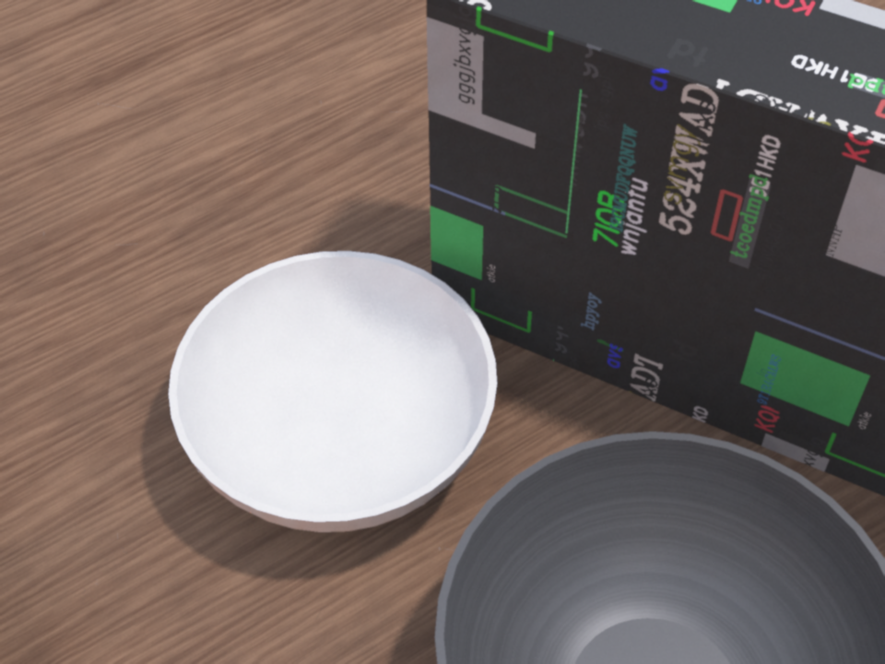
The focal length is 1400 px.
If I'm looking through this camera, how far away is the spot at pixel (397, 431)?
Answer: Approx. 58.8 cm
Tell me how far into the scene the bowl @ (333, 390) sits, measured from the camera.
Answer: Approx. 60.1 cm
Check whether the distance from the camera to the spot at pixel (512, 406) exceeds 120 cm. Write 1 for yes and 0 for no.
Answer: 0
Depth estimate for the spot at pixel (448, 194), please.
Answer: Approx. 56.1 cm
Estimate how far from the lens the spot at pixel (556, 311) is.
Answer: Approx. 58.5 cm
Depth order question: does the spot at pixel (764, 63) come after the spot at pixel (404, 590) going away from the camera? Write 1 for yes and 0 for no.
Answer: 0
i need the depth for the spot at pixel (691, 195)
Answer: Approx. 49.6 cm
